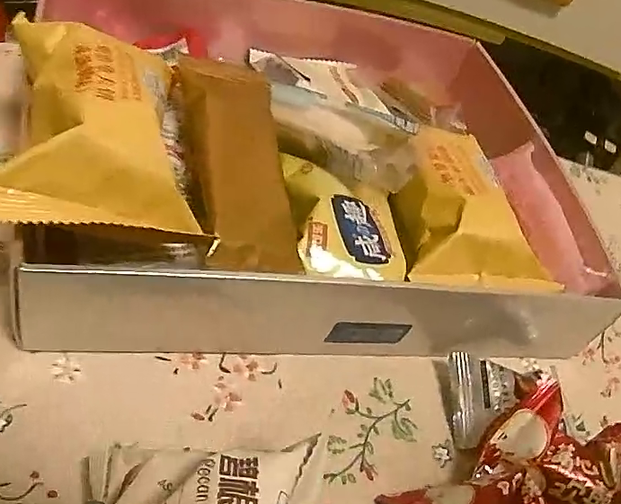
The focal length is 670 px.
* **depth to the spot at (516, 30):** 817mm
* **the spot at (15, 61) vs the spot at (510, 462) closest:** the spot at (510, 462)
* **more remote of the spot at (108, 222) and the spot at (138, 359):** the spot at (138, 359)
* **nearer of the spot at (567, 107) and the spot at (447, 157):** the spot at (447, 157)
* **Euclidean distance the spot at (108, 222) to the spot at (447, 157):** 160mm
